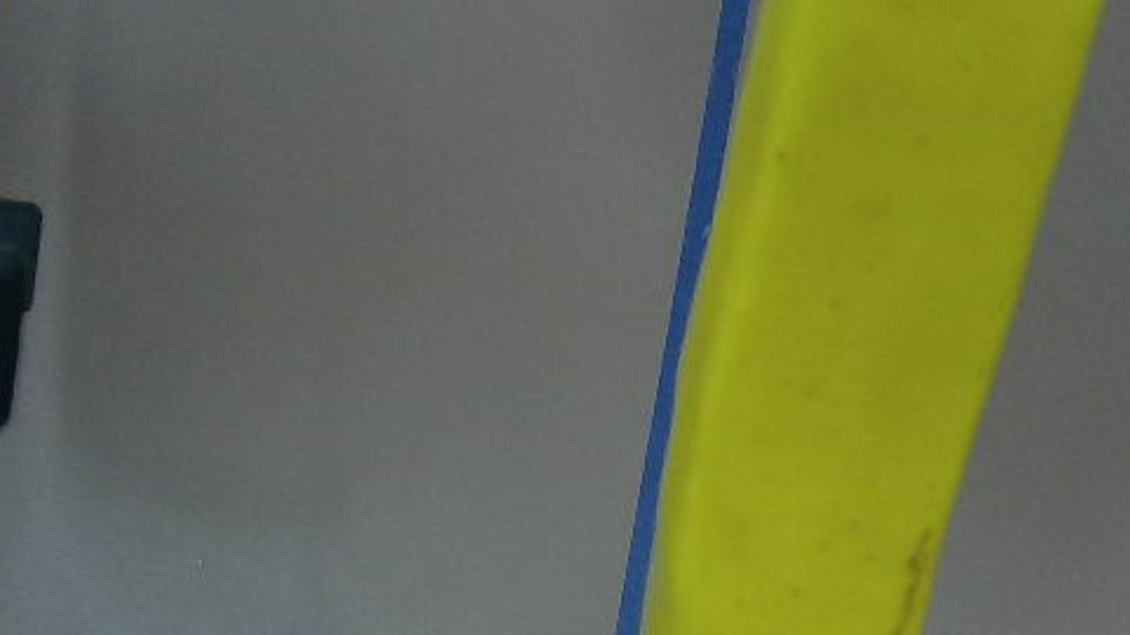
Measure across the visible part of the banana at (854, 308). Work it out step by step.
Real size ~ 3.1 cm
Edges: (704, 269), (999, 347)
Size in pixels = sqrt((999 - 704)**2 + (347 - 269)**2) = 305 px
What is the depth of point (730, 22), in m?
0.38
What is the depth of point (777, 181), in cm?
10.5
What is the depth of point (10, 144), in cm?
54.3
